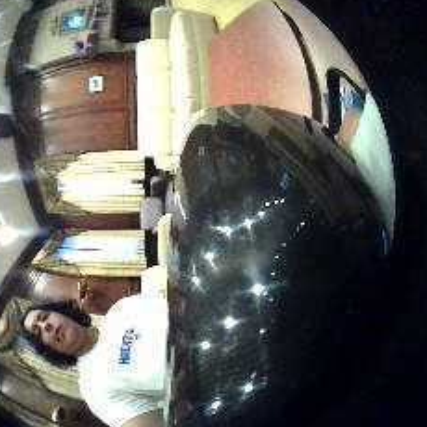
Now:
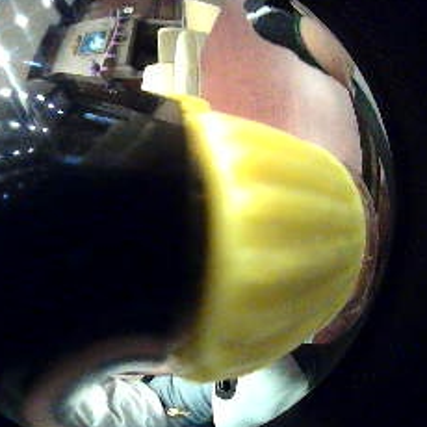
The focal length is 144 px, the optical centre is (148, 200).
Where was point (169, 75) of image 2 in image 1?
[163, 49]
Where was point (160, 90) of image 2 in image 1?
[157, 64]
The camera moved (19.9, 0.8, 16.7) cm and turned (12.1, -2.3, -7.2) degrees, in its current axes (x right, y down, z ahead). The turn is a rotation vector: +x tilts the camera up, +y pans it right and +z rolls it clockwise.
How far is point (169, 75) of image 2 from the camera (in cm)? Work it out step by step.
Match in image 1: (163, 49)
Lens distortion: too large to triangulate
Depth by eye ≈ 130.8 cm
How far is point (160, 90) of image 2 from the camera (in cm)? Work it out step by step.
Match in image 1: (157, 64)
Lens distortion: too large to triangulate
Depth by eye ≈ 138.2 cm
